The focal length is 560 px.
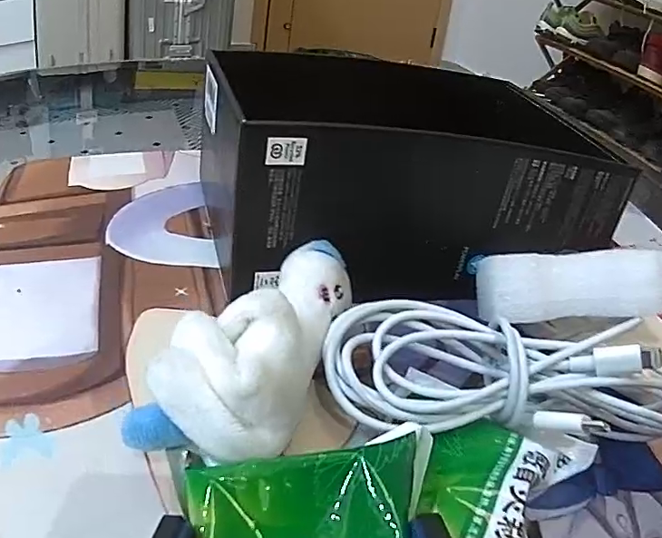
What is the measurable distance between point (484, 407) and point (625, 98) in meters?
1.80

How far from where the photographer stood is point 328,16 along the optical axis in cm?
237.1

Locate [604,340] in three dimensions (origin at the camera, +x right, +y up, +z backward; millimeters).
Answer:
(87, -19, -161)

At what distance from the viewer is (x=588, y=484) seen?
0.16 m

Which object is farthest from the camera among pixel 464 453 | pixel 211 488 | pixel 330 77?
pixel 330 77

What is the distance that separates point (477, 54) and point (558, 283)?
8.376ft

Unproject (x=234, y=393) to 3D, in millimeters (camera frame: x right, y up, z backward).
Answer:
(-23, -29, -130)

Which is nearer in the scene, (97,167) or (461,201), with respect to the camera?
(461,201)

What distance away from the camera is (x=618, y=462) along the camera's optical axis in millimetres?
174

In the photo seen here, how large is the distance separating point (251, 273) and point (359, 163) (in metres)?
0.06

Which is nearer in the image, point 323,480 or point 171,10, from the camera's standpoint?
point 323,480

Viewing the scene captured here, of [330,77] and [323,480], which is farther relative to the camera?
[330,77]

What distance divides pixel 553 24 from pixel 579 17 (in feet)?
0.31

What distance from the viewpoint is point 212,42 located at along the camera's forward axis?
1773 millimetres

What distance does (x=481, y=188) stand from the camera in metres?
0.21

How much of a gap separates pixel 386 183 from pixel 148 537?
138mm

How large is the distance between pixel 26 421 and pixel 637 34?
6.127 feet

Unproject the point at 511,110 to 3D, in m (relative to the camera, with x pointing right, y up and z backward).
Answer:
(0.105, 0.096, -0.307)

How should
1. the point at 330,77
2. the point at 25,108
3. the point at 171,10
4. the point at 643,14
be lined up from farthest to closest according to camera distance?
the point at 171,10 → the point at 643,14 → the point at 25,108 → the point at 330,77

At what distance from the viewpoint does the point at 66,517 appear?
4.93 inches

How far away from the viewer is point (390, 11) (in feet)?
8.03

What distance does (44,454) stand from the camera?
0.14 m

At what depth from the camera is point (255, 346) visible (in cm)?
14.3
